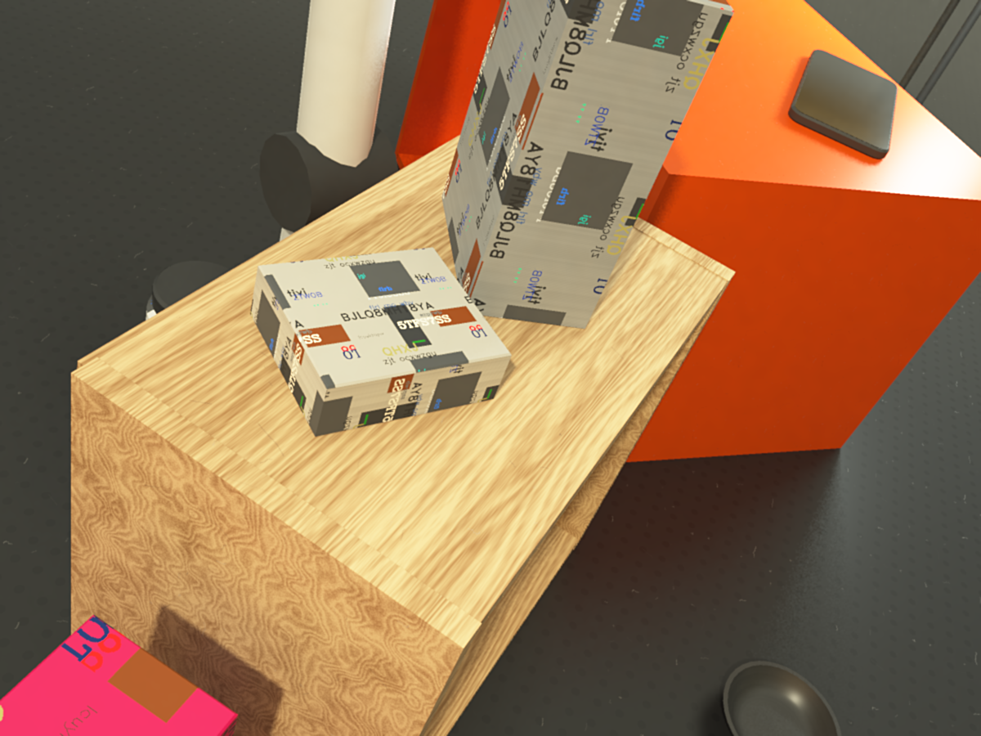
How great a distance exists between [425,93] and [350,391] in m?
0.68

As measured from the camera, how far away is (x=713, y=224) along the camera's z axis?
0.61 m

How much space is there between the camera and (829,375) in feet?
2.56

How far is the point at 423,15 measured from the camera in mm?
1301

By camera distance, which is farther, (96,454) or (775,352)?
(775,352)

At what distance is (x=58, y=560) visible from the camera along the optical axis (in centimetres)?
57.3

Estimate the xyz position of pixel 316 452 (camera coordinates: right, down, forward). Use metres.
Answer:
(-0.065, 0.032, 0.357)

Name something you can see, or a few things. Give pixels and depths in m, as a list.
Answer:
- phone (845, 104): 0.714 m

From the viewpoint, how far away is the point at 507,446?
0.39 m

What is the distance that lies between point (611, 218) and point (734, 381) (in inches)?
14.30

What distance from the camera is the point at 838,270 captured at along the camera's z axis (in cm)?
68.3

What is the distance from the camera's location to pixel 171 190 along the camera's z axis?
0.86 m

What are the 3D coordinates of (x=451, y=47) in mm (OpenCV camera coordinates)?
(-38, -313, 936)

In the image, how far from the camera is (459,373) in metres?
0.38

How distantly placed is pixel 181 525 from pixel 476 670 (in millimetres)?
278

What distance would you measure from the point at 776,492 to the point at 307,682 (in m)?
0.53

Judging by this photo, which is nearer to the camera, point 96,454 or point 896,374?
point 96,454

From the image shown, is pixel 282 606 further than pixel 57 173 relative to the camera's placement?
No
